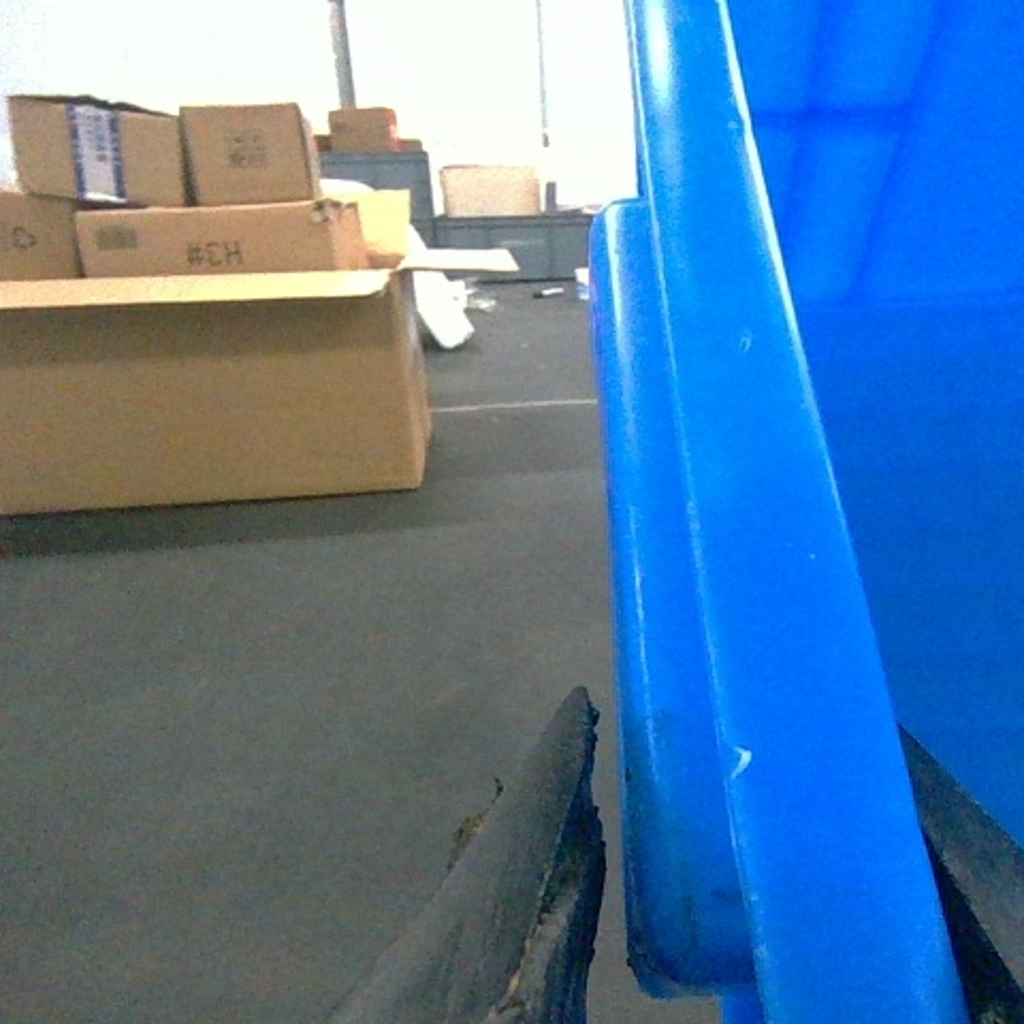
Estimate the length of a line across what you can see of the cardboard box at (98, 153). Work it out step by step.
Actual span ≈ 9.7 cm
Endpoints: (98, 101), (98, 201)
Span in pixels = 201 - 101 = 100 px
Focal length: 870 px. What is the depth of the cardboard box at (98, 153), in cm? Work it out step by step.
Depth = focal length × actual span / span in pixels = 870 × 9.7 / 100 = 84.4 cm
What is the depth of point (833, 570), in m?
0.077
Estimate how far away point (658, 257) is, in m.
0.100
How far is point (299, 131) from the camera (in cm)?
92.8
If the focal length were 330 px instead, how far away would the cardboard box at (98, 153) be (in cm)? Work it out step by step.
Depth = focal length × actual span / span in pixels = 330 × 9.7 / 100 = 32.0 cm
